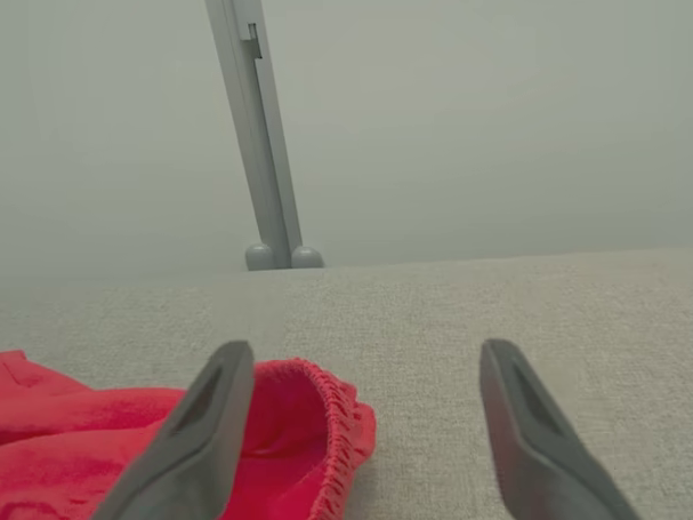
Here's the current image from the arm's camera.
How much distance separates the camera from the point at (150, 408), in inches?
From where the picture was taken, the point at (150, 408) is about 9.0 inches away.

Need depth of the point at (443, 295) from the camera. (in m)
The point at (443, 295) appears at a camera distance of 0.363 metres.

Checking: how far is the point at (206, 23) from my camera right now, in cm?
Seen from the camera, the point at (206, 23) lies at a depth of 63.8 centimetres.

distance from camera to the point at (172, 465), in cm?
The point at (172, 465) sits 7.5 centimetres from the camera.

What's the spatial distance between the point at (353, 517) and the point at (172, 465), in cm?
The Euclidean distance from the point at (353, 517) to the point at (172, 465) measures 15.7 centimetres.

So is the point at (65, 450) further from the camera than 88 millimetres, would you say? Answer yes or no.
yes

